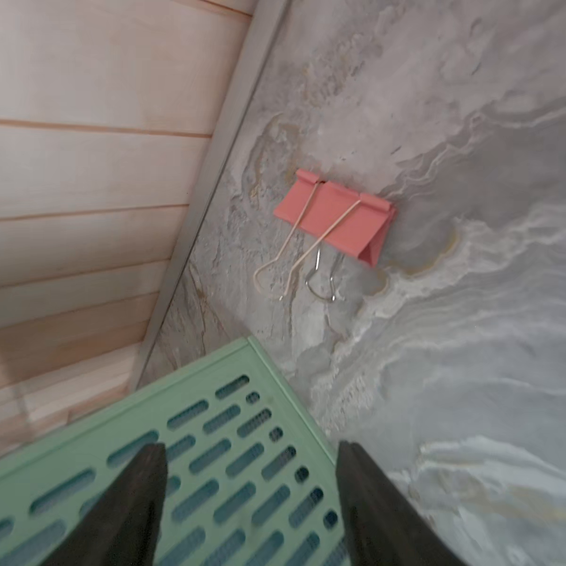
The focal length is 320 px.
On which side, left or right, of the fingers is the mint-green file holder at pixel (198, 479)? left
How far should I advance the hand so its fingertips are level with the mint-green file holder at pixel (198, 479)? I need it in m. No need to be exact. 0.04 m
Give the up/down error between the gripper's forward axis and the mint-green file holder at pixel (198, 479), measured in the wrist camera view. I need it in m. No need to be exact. 0.07 m down
